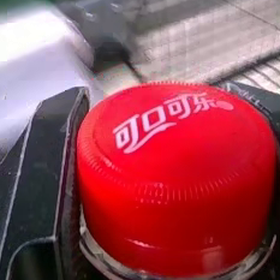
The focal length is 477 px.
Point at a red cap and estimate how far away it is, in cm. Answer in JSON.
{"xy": [176, 167], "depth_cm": 6.3}
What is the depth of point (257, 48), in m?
0.408
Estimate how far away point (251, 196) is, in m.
0.063
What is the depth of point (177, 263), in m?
0.062
